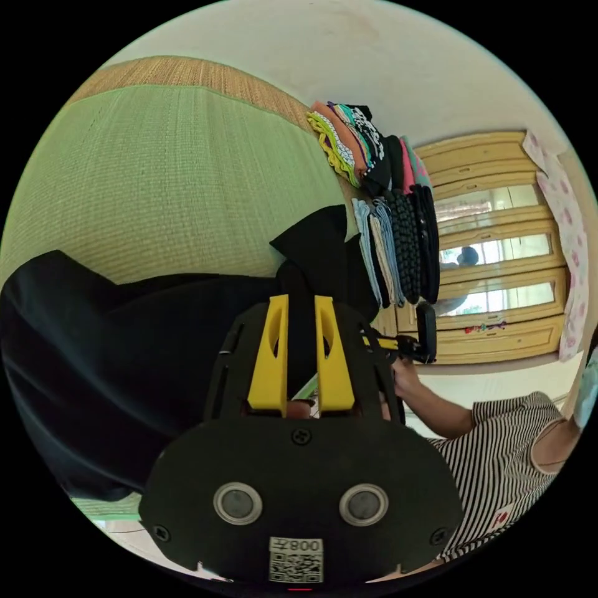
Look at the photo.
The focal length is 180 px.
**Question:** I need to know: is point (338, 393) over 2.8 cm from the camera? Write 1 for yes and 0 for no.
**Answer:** 1

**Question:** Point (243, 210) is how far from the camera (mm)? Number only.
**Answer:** 290

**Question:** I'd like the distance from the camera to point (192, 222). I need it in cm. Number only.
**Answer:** 21.8

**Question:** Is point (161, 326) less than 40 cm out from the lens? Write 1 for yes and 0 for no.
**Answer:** 1

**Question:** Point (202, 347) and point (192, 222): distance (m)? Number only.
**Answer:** 0.184

